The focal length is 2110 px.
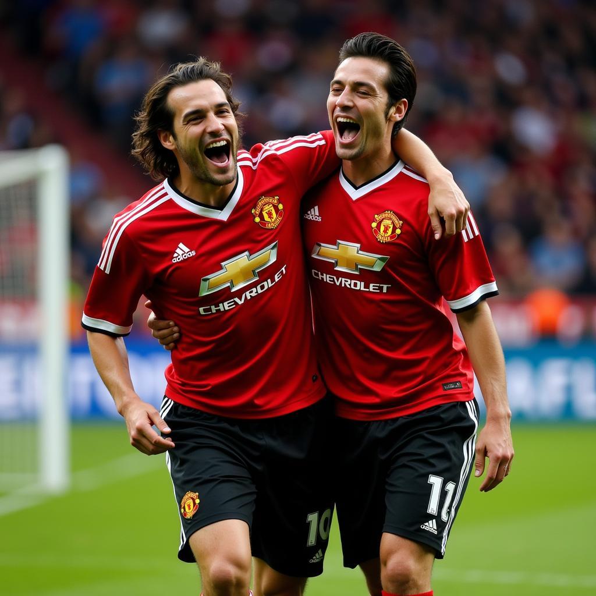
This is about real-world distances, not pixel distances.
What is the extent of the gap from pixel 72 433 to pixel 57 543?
349 inches

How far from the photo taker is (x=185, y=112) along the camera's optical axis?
8656mm

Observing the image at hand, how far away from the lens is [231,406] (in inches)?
335

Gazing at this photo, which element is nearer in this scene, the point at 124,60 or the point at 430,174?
the point at 430,174

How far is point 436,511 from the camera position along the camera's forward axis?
316 inches

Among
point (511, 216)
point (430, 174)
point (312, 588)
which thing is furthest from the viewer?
point (511, 216)

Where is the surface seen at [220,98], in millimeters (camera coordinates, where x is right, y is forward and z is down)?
(-319, 8672, -820)

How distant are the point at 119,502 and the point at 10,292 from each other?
2439mm

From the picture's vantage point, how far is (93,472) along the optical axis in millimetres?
19812

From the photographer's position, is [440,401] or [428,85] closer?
[440,401]

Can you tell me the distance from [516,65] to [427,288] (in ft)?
80.6

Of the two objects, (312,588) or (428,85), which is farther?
(428,85)

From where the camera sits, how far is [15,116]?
113 ft

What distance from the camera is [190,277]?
27.7ft

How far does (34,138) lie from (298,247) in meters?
24.8

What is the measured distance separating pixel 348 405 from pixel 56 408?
9.30 metres

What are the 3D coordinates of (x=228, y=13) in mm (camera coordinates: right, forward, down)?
(-1163, 35344, -4754)

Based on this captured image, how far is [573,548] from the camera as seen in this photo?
14336mm

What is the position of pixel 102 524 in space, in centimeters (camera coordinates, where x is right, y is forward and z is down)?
(-149, 1609, 173)

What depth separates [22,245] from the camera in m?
18.9

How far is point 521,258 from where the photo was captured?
26641mm

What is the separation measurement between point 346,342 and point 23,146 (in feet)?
82.5

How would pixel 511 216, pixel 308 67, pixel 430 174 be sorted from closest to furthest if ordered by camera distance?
1. pixel 430 174
2. pixel 511 216
3. pixel 308 67
